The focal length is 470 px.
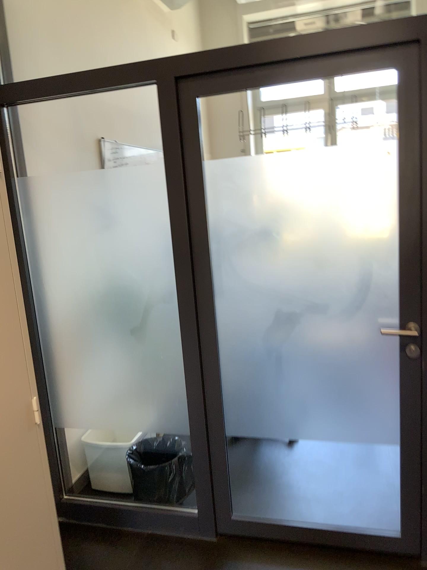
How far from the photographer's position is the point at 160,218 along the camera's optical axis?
205cm

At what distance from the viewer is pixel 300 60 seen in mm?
1766

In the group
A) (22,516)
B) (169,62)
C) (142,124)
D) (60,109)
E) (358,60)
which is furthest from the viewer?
(142,124)

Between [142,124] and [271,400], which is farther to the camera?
[142,124]

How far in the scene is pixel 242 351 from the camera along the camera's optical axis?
6.88ft

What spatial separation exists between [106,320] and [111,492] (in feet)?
3.16

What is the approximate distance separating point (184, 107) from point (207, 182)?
0.31 metres

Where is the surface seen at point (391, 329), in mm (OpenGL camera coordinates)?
(697, -198, -1849)

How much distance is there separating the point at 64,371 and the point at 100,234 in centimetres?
74

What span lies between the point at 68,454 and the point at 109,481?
0.28 m

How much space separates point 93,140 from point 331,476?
241cm

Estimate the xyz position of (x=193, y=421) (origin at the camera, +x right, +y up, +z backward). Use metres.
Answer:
(-0.09, -0.65, -2.18)

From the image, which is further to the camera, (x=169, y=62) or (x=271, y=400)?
(x=271, y=400)

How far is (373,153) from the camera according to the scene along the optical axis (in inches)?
70.4

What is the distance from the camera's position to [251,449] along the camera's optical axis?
291cm

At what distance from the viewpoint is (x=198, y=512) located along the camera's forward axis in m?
2.27

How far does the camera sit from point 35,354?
153 centimetres

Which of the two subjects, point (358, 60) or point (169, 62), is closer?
point (358, 60)

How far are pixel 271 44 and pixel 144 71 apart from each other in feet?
1.67

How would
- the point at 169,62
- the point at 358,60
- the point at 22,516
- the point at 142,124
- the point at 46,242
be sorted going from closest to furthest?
the point at 22,516 < the point at 358,60 < the point at 169,62 < the point at 46,242 < the point at 142,124

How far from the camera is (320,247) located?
1.92m

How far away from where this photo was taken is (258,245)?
1983 millimetres

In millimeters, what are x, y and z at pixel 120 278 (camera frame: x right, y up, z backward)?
(-420, 2, -2156)
